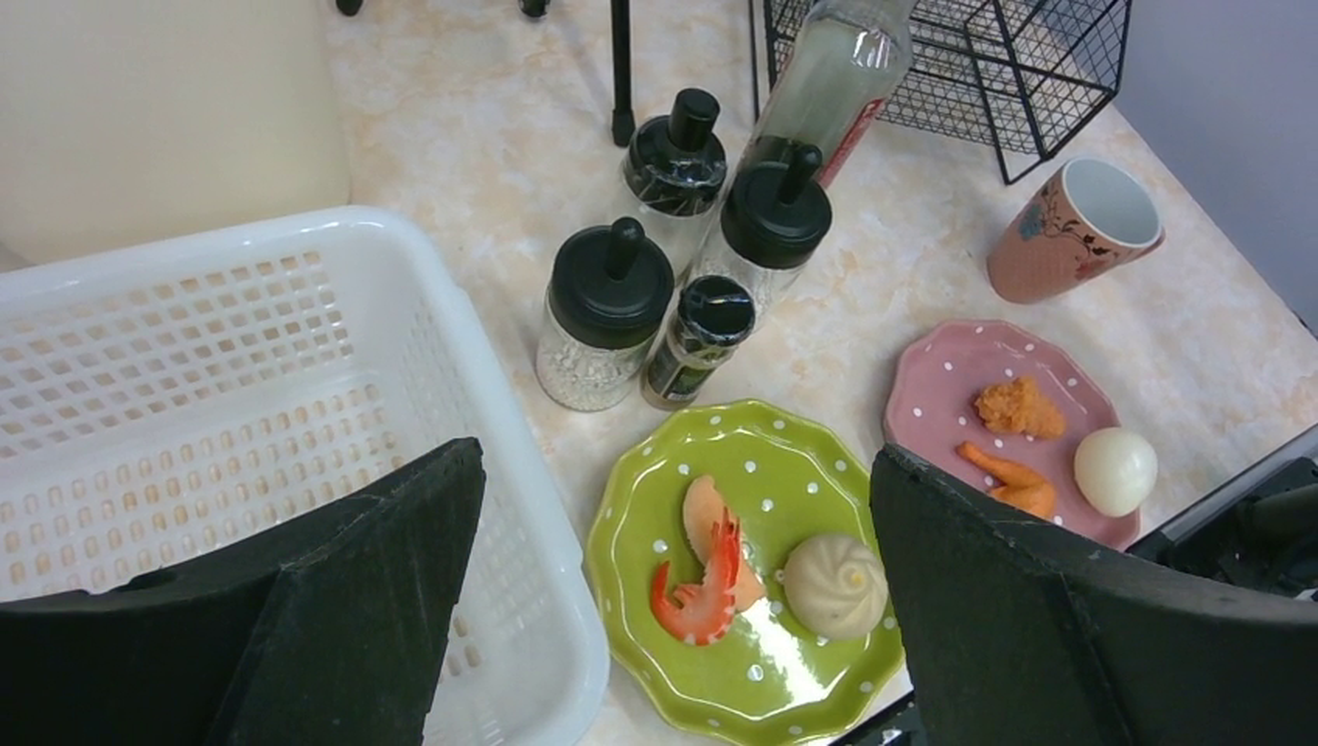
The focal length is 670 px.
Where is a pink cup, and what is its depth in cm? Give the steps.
Position in the image: (1087, 226)
Edge pixels: (1045, 182), (1088, 278)
Size in the image = sqrt((1088 - 1045)^2 + (278 - 182)^2) = 105 px
True size: about 7.7 cm
Distance from the camera = focal length * true size / size in the image = 670 * 7.7 / 105 = 49.1 cm
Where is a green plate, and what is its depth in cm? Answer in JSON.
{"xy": [781, 684], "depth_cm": 36.8}
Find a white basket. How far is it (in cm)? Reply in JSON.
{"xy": [244, 364], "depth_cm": 34.7}
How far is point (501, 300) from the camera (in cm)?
43.9
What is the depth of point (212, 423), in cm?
35.8
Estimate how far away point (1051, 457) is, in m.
0.476
